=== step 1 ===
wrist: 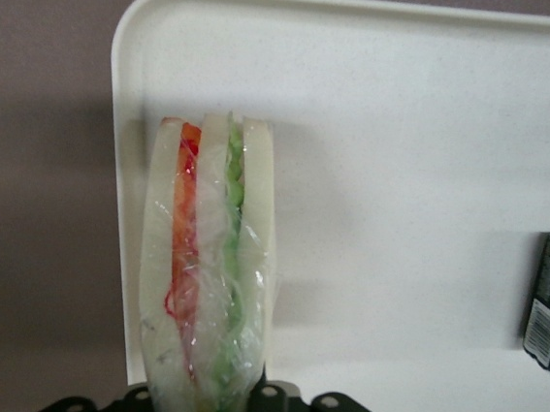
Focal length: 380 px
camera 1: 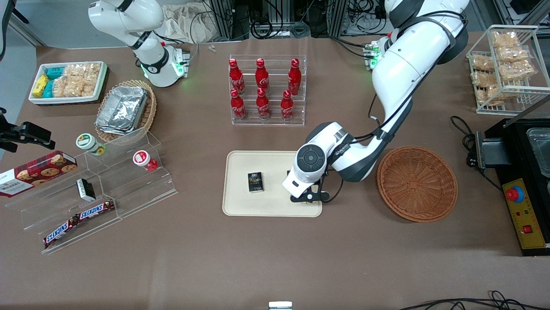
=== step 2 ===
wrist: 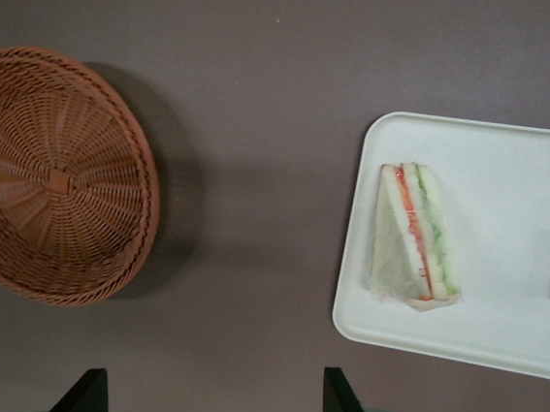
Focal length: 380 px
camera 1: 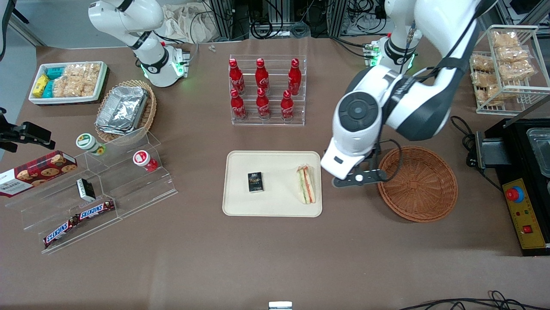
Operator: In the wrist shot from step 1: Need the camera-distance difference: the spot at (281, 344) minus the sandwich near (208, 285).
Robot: Roughly 0.111 m.
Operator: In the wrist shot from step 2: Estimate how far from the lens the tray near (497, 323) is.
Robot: Roughly 0.424 m.
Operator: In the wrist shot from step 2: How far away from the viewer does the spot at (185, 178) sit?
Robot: Roughly 0.447 m.
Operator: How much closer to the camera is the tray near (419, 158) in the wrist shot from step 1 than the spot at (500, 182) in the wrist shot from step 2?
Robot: 0.199 m.
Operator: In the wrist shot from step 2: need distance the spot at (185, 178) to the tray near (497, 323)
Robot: Roughly 0.395 m.
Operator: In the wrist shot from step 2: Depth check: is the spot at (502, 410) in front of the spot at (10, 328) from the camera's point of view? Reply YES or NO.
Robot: YES.
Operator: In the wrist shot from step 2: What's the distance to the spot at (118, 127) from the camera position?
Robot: Roughly 0.429 m.
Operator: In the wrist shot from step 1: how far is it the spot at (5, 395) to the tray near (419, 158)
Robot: Roughly 0.302 m.
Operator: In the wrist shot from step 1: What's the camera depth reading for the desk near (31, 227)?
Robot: Roughly 0.208 m.
